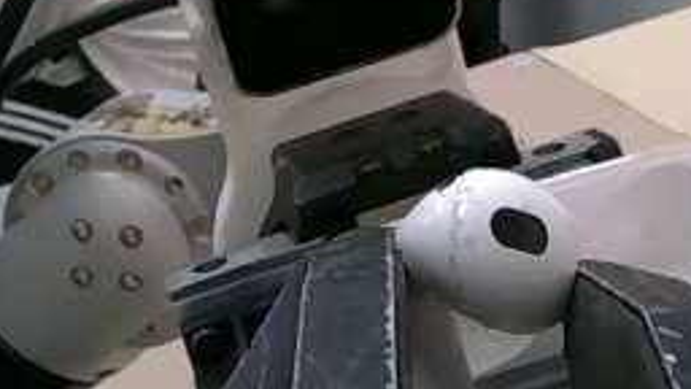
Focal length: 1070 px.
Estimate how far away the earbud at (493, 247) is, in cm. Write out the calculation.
True span ≈ 1.5 cm
Edge pixels: (461, 311), (528, 178)
Span in pixels = √((528 - 461)² + (311 - 178)²) = 149 px
Depth = focal length × true span / span in pixels = 1070 × 1.5 / 149 = 10.8 cm
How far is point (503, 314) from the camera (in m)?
0.100
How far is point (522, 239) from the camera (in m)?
0.101
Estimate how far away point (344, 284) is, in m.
0.082
